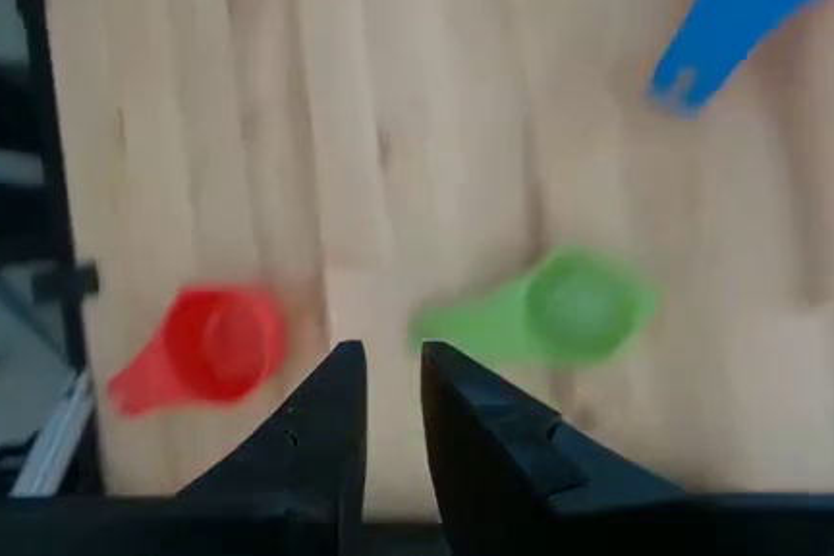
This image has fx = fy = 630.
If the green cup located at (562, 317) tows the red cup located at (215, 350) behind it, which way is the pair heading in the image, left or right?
right

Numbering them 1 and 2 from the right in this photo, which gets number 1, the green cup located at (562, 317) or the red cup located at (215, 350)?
the green cup

